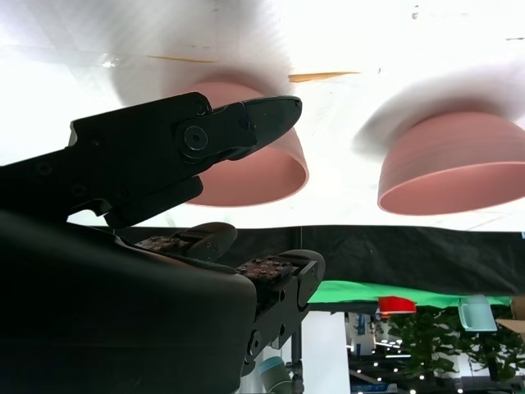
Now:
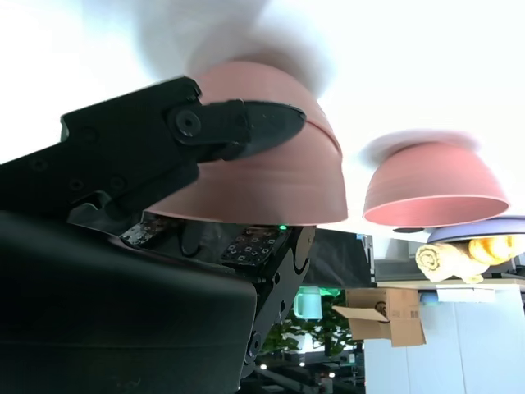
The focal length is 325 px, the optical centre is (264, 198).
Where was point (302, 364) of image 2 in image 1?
[460, 390]
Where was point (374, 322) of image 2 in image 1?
out of view
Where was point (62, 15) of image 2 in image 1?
[322, 108]
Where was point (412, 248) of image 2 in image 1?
out of view
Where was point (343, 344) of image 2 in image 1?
[514, 367]
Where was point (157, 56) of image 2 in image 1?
[379, 117]
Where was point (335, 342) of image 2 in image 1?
[503, 364]
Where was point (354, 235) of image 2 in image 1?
[519, 235]
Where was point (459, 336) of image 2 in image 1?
out of view
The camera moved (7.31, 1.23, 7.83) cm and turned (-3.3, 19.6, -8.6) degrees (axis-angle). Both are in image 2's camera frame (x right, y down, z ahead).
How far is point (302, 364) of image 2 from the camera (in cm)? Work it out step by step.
In image 1: (460, 390)
Lens distortion: small
Corrected for the turn = (460, 390) rotated by (3.3, -19.6, 8.6) degrees = (303, 361)
Shift in y = 361 − 364 = -3 px, too small to triangulate
Depth by eye ≈ 534.9 cm
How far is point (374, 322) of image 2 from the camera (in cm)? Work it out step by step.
In image 1: out of view, so can't triangulate
Depth by eye ≈ 193.1 cm
